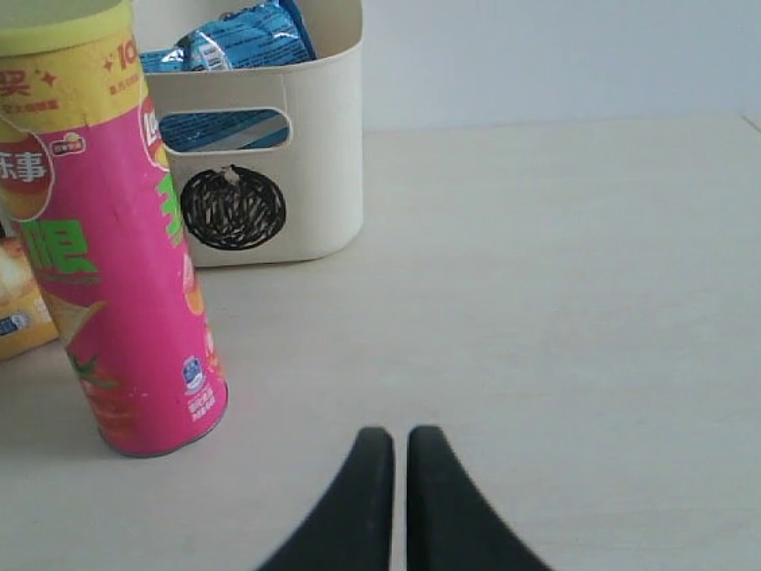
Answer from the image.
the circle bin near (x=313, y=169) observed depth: 427 millimeters.
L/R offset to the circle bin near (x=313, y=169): Left: 57 millimeters.
